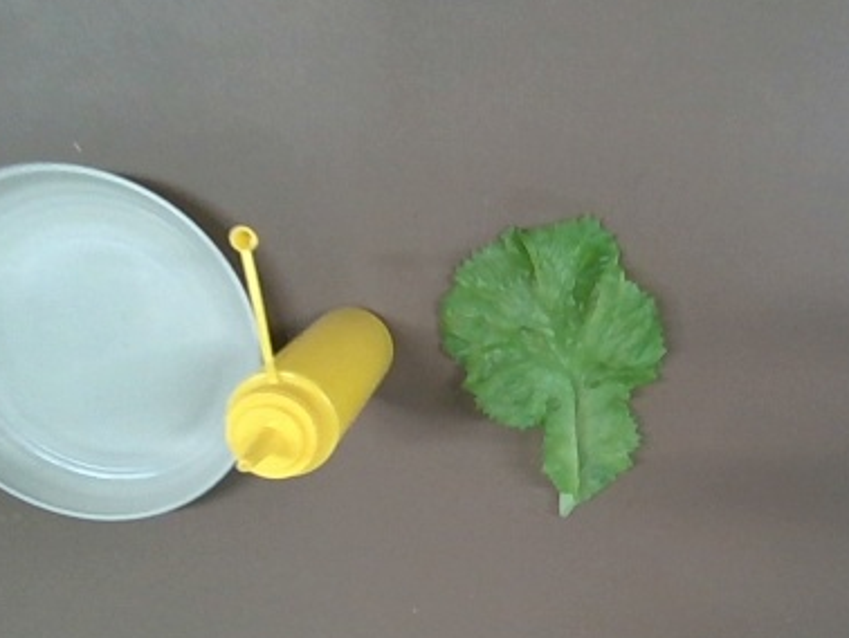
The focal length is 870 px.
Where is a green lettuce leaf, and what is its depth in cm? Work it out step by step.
Location: (560, 340)
Edge pixels: (492, 242), (634, 455)
Size in pixels = sqrt((634 - 492)^2 + (455 - 242)^2) = 256 px
Actual size: about 14.4 cm
Distance from the camera = focal length * actual size / size in pixels = 870 * 14.4 / 256 = 48.9 cm
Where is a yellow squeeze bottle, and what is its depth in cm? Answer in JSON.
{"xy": [311, 394], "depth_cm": 35.8}
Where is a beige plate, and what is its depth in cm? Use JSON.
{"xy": [50, 335], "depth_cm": 48.4}
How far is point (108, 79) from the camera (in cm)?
44.6
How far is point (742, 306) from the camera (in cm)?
48.4
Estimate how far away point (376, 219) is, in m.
0.47
